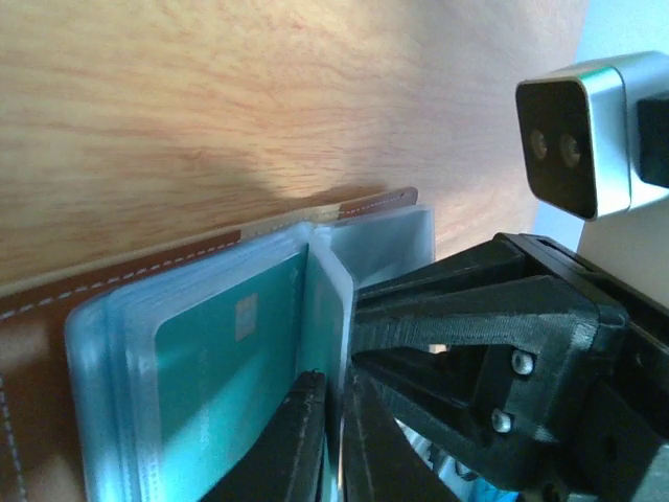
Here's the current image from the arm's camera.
Q1. To slide the wallet located at (150, 361) away from the centre of the photo, which side of it should I push, right or left?
A1. Right.

Q2. Which side should I shove the wallet located at (150, 361) from, right or left, so it slides out of the frame across the closer side edge?
A2. Right.

